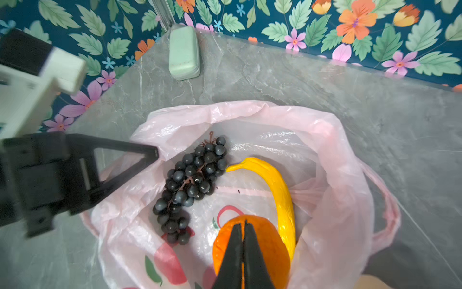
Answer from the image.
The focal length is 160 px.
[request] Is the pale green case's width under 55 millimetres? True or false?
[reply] false
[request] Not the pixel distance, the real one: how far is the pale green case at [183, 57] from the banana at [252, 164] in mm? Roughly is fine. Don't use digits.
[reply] three hundred eighteen millimetres
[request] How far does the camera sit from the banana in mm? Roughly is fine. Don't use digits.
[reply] two hundred ninety millimetres
